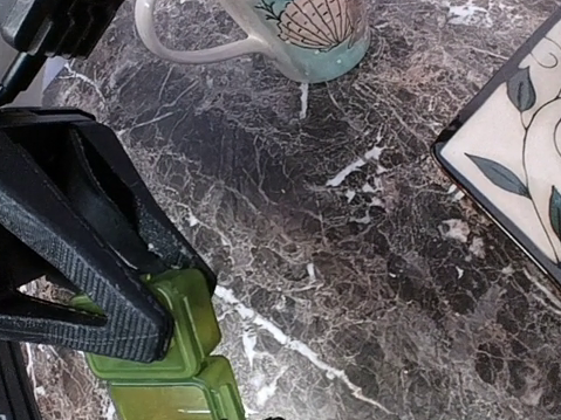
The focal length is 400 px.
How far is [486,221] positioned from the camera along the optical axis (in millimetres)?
191

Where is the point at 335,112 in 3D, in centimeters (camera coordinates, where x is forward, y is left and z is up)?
(25.3, -3.6, 6.3)

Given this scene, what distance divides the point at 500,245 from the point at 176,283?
0.529 feet

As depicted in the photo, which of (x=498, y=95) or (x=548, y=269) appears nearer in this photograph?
(x=548, y=269)

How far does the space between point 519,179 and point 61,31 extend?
0.20 meters

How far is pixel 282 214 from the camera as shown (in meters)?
0.24

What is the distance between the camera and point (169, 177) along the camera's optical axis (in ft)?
0.97

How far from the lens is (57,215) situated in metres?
0.09

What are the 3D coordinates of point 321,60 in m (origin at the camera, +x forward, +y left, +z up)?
(0.243, -0.027, 0.095)

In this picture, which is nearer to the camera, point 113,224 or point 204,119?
point 113,224

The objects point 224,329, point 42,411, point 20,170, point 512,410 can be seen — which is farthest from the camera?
point 42,411

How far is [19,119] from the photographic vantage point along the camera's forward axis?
0.11 meters

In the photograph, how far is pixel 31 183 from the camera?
0.09 metres

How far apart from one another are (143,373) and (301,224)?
5.74 inches

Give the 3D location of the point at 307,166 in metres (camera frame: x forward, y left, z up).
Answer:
(0.248, -0.017, 0.027)

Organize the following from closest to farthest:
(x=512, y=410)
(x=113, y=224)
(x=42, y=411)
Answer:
(x=113, y=224) → (x=512, y=410) → (x=42, y=411)

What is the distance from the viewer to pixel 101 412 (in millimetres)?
244

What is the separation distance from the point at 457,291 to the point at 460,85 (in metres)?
0.12

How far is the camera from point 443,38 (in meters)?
0.24

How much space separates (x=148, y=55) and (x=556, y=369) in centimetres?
41.7

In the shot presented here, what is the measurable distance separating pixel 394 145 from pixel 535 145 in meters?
0.08

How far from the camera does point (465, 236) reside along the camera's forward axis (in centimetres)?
19.3
